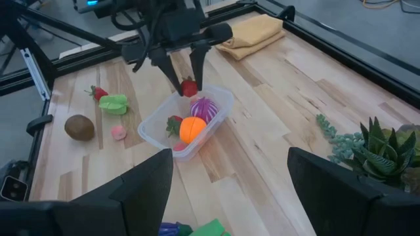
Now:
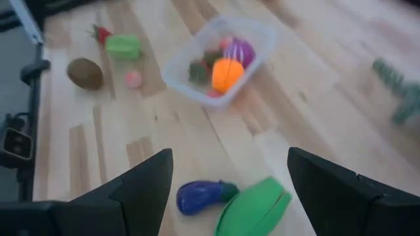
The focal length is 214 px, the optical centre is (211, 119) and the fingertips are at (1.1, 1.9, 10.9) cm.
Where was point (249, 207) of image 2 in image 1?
out of view
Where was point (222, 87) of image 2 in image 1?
[187, 140]
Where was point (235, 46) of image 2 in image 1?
[201, 105]
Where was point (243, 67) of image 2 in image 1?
[207, 122]
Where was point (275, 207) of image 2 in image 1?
out of view
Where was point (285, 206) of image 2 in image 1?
out of view
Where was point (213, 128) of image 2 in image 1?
[179, 175]
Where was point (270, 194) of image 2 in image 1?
[212, 233]
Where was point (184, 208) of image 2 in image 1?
out of view
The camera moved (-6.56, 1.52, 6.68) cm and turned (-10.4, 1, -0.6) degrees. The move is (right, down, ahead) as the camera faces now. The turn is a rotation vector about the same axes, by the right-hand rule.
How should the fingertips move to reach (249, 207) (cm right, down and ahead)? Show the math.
Match in image 1: out of view, so can't triangulate
Estimated depth ≈ 21.9 cm
Right of the camera = (x - centre x) · depth / focal length = (249 - 211) · 21.9 / 214 = 3.9 cm
Down from the camera = (y - centre y) · depth / focal length = (207 - 119) · 21.9 / 214 = 9.0 cm
Offset = (right, down, depth) - fingertips = (3.9, 9.0, 21.9) - (1.1, 1.9, 10.9) = (2.8, 7.1, 11.0) cm
Between the fingers? no
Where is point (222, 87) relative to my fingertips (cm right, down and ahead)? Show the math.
Match in image 1: (187, 140)
Lens distortion: small
With the camera's turn undone = (187, 140) rotated by (10.4, -1, 0.6) degrees = (183, 101)
Parallax in x = 183 - 222 = -39 px
Pixels from centre = 183 - 211 = -28 px
Depth = (focal length · move right - pixels from centre · move ahead) / parallax = (214 · (-6.56) - (-28) · 6.68) / (-39) = (-1403.84 - (-187.04)) / (-39) = -1216.8 / (-39) = 31.2 cm
Right of the camera = (x - centre x) · depth / focal length = (222 - 211) · 31.2 / 214 = 1.6 cm
Down from the camera = (y - centre y) · depth / focal length = (87 - 119) · 31.2 / 214 = -4.7 cm
Offset = (right, down, depth) - fingertips = (1.6, -4.7, 31.2) - (1.1, 1.9, 10.9) = (0.5, -6.6, 20.3) cm
Between the fingers? no
